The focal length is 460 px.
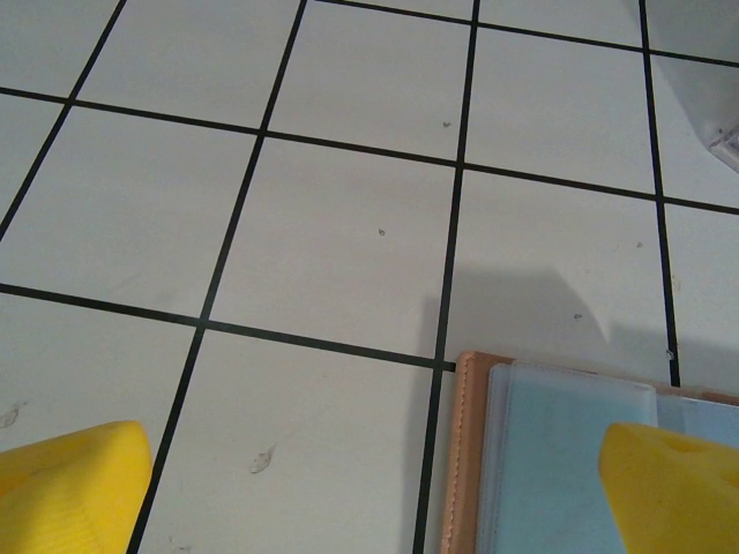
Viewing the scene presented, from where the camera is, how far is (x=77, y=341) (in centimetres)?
18.6

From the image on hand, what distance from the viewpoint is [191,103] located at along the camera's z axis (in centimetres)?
23.2

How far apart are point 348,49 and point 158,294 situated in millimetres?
165

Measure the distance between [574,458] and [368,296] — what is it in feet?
0.341

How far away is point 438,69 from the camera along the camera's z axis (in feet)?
0.813

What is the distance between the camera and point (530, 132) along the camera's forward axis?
0.235 m

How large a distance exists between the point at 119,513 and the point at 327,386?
4.08 inches

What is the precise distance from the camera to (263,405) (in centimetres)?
18.0

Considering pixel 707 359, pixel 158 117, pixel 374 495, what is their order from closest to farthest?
pixel 374 495 → pixel 707 359 → pixel 158 117

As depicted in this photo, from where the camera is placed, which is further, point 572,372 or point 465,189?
point 465,189

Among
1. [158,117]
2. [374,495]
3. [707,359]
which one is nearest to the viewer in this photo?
[374,495]

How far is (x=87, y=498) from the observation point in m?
0.075

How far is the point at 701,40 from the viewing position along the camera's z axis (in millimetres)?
264

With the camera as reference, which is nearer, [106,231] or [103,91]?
[106,231]

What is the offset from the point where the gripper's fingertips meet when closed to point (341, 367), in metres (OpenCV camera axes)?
(-0.012, 0.002, 0.093)

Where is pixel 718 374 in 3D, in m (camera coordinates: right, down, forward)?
(0.149, 0.040, 0.192)

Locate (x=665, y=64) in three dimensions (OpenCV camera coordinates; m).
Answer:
(0.169, -0.122, 0.257)

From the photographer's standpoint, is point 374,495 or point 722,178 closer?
point 374,495

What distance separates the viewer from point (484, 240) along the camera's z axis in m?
0.211

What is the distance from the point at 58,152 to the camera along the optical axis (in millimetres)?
218

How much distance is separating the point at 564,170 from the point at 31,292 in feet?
0.823

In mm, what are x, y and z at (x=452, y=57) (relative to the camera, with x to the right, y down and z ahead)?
(47, -123, 252)

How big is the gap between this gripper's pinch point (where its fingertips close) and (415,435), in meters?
0.090

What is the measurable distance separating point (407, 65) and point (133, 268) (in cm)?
17.4

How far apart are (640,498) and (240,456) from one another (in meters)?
0.136

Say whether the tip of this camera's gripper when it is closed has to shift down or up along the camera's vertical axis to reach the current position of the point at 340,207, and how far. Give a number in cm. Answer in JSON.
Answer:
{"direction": "up", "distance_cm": 6.8}

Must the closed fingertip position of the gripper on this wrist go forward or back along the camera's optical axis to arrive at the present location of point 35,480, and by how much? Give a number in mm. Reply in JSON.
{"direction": "back", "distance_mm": 26}
